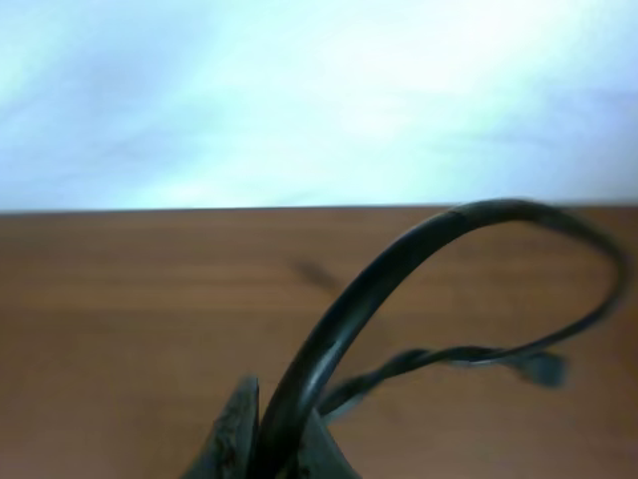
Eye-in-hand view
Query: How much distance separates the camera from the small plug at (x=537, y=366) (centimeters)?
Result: Around 49.8 cm
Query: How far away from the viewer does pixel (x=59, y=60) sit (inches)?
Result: Around 14.3 in
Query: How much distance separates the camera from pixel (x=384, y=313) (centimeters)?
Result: Around 52.8 cm
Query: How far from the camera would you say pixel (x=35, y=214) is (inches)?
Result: Around 23.7 in
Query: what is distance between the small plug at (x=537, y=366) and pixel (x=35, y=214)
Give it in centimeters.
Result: Around 69.4 cm
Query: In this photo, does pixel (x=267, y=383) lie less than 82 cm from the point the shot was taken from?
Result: Yes
